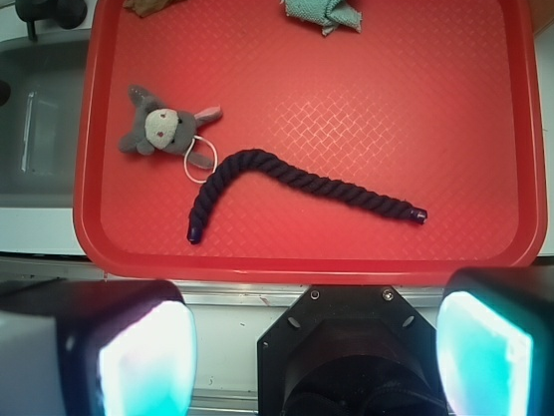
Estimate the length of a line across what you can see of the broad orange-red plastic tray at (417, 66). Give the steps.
Actual size ≈ 42.5 cm
Edge pixels: (82, 117), (540, 117)
Size in pixels = 540 - 82 = 458 px
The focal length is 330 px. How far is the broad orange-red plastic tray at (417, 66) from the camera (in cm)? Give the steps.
Distance from the camera = focal length × actual size / size in pixels = 330 × 42.5 / 458 = 30.6 cm
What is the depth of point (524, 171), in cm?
28.8
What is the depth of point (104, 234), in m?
0.303
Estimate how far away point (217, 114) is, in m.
0.299
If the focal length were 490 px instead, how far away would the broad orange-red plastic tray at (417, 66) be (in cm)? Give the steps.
Distance from the camera = focal length × actual size / size in pixels = 490 × 42.5 / 458 = 45.5 cm
